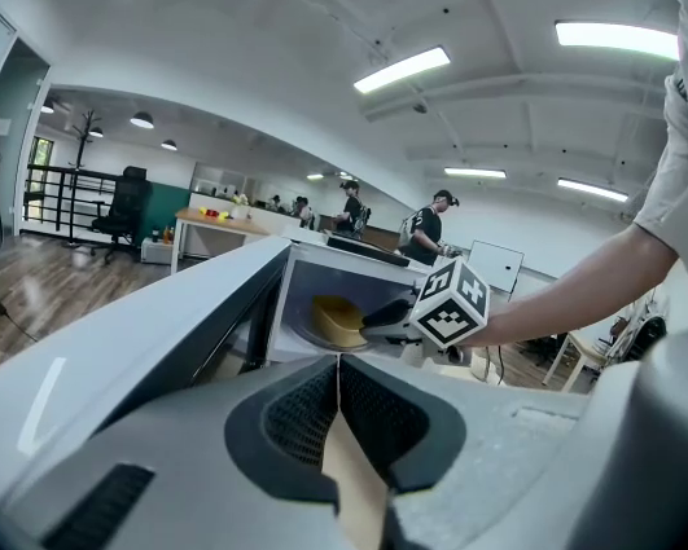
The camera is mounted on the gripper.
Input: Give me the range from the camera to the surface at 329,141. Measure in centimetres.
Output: That's 311.0 centimetres.
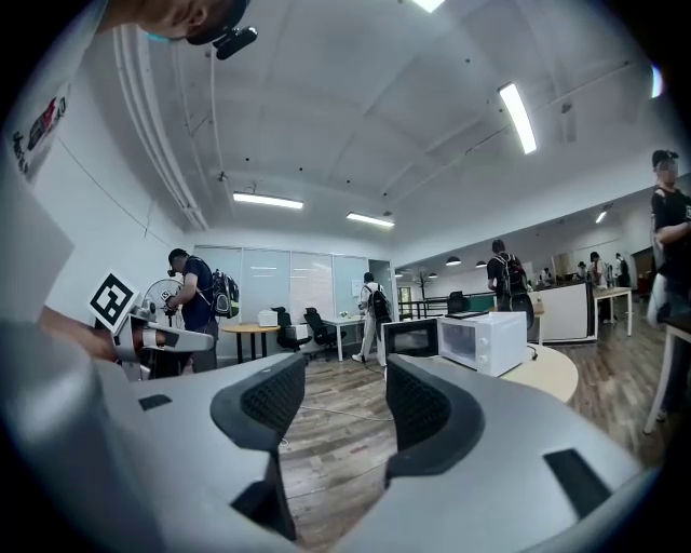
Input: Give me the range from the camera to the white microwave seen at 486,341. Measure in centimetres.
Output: That's 52.1 centimetres.
